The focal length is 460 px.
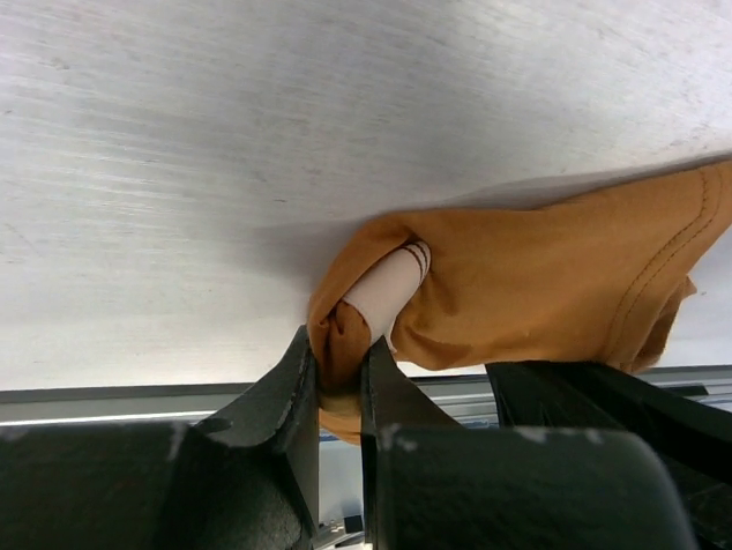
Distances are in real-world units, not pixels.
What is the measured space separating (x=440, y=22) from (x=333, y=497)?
0.583 meters

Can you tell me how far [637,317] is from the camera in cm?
17.3

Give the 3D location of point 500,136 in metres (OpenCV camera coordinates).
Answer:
(0.034, -0.035, 0.116)

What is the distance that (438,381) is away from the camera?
0.905ft

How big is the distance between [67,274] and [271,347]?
82mm

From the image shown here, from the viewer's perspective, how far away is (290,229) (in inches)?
5.13

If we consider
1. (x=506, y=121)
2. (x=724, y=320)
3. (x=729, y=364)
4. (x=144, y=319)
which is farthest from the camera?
(x=729, y=364)

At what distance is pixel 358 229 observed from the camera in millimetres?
135

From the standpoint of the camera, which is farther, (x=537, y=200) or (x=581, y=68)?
(x=537, y=200)

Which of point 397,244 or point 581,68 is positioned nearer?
point 581,68

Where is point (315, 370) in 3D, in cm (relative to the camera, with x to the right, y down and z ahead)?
(-1.2, 2.3, 11.1)

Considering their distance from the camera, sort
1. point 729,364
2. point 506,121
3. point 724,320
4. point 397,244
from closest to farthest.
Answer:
point 506,121
point 397,244
point 724,320
point 729,364

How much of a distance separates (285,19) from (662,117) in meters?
0.102

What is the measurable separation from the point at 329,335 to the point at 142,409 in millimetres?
137

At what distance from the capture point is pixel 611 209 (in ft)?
0.457

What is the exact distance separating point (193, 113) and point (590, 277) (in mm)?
137

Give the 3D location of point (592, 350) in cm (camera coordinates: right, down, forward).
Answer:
(9.3, 3.1, 18.5)

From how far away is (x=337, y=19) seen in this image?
8.4cm

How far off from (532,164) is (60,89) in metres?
0.113

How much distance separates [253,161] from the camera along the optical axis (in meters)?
0.108

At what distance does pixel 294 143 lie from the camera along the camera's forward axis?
4.17 inches

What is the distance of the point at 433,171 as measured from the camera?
0.122 metres

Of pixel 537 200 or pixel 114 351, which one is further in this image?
pixel 114 351
